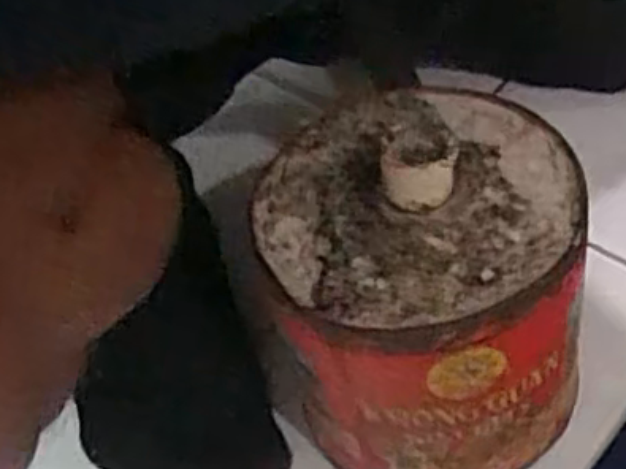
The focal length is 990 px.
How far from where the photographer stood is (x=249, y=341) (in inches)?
22.18

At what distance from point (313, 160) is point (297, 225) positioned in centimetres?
3.7

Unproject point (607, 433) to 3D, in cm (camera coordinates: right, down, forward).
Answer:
(15.6, 10.6, 51.0)

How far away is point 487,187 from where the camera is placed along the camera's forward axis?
1.425ft

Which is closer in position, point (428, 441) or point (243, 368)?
point (428, 441)

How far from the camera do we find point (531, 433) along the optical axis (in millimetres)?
473

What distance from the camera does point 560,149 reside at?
44.7 centimetres

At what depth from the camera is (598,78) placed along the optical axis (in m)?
0.664

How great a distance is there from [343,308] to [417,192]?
57 millimetres

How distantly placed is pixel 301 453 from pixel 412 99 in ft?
0.648

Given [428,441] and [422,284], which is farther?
[428,441]

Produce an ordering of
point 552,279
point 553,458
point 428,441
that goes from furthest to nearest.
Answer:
point 553,458 > point 428,441 > point 552,279

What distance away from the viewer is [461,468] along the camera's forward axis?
473 millimetres

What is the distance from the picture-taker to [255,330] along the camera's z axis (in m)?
0.566

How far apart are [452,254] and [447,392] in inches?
2.35

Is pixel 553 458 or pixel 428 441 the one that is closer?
pixel 428 441

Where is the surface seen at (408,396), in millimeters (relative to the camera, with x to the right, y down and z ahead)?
(41, 70, 424)

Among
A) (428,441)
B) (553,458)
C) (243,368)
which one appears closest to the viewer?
(428,441)

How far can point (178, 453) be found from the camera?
1.766ft

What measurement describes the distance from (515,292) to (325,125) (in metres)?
0.130

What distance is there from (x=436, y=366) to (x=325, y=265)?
6.4 cm

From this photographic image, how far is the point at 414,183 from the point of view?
408 millimetres

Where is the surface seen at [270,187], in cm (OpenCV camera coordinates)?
(-1.9, -2.1, 45.5)
